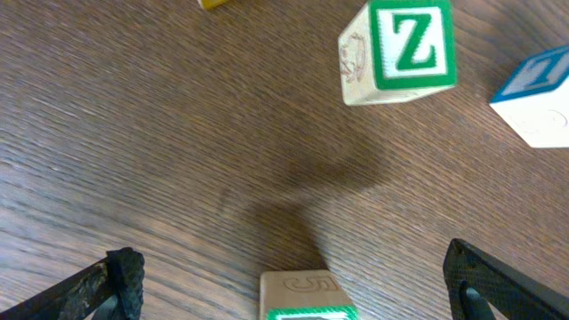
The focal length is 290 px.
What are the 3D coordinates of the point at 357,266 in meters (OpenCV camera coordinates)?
(0.032, 0.047, 0.128)

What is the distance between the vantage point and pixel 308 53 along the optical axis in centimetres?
12.4

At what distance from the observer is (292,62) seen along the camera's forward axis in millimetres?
124

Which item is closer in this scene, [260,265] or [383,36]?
[383,36]

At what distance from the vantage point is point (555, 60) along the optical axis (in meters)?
0.118

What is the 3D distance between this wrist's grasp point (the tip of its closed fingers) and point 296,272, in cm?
3.0

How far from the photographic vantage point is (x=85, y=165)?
0.113 metres

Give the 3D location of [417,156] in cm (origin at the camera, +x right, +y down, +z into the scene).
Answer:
(6.1, -0.2, 13.1)

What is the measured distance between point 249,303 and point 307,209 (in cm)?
4.7

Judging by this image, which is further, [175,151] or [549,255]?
[549,255]

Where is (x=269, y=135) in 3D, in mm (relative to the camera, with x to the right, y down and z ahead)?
(-6, -11, 122)

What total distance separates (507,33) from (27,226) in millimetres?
225

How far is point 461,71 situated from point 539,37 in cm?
4.5

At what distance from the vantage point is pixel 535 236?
140 mm

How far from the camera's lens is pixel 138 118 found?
0.379ft

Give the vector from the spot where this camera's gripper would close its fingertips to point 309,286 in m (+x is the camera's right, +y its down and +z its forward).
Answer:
(0.010, 0.014, 0.013)

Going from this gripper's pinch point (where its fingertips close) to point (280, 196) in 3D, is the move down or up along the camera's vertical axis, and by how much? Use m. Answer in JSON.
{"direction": "up", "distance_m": 0.018}

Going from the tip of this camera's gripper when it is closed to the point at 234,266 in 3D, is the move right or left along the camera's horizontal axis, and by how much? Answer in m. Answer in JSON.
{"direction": "left", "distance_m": 0.020}

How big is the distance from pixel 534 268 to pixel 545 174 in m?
0.046

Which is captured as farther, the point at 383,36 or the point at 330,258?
the point at 330,258

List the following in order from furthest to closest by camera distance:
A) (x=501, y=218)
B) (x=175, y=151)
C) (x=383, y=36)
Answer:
(x=501, y=218)
(x=175, y=151)
(x=383, y=36)

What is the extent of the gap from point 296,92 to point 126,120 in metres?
0.070

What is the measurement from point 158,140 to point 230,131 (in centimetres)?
2.9

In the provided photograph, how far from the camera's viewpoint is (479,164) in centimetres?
13.6

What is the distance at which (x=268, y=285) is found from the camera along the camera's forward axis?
0.359 ft

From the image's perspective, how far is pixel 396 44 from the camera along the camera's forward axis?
0.316 ft

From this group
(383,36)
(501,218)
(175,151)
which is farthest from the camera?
(501,218)
